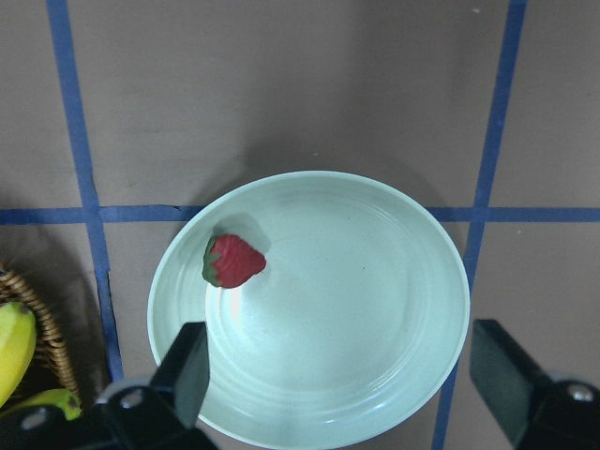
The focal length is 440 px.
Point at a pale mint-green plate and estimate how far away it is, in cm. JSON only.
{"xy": [338, 339], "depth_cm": 29.6}
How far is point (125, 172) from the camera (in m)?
0.253
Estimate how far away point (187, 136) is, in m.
0.248
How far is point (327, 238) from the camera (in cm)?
27.0
